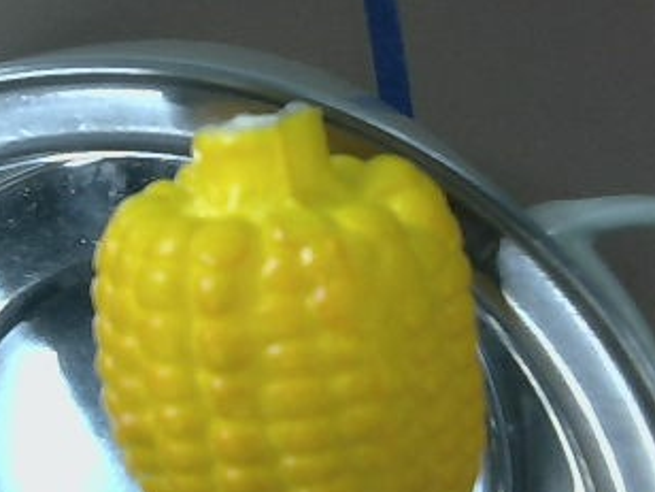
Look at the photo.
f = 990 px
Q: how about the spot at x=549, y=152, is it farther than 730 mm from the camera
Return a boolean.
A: false
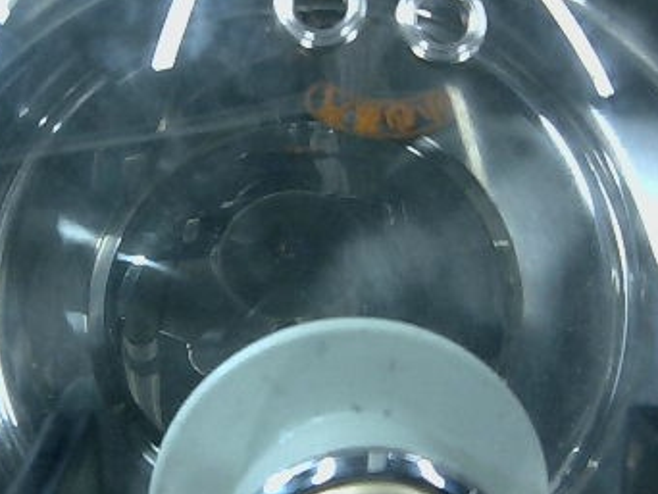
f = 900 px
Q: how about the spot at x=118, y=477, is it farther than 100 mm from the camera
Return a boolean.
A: true
